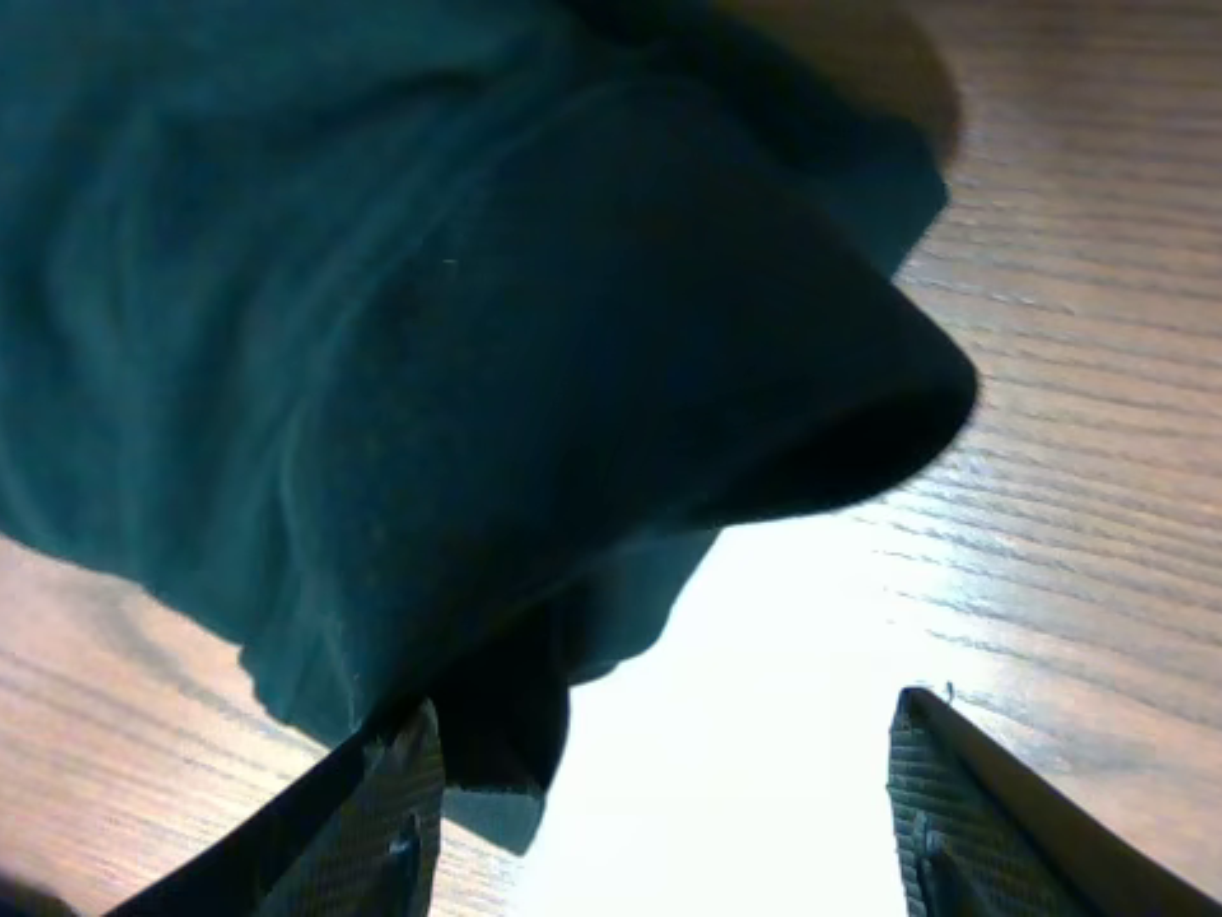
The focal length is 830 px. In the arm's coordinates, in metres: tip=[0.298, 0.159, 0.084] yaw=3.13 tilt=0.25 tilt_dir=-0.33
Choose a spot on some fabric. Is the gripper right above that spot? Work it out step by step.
Fabric: pixel (352, 212)
Going straight down, the gripper lands at: (764, 466)
Offset right in the image: about -0.063 m
Offset up in the image: about 0.056 m
Image right, in the arm's axes = (cos(yaw), sin(yaw)) = (cos(3.13), sin(3.13)) = (-1.000, 0.012)
Image up, in the arm's axes = (-sin(yaw), cos(yaw)) = (-0.012, -1.000)
Move = offset right * image right + offset up * image up = -0.063 * (-1.000, 0.012) + 0.056 * (-0.012, -1.000) = (0.062, -0.057) m
Goal = tip + move = (0.298, 0.159) + (0.062, -0.057) = (0.360, 0.102) m
Distance to move = sqrt(0.062^2 + (-0.057)^2) = 0.084 m
Lined up (within 0.02 m)? 0.084 >= 0.02, so no
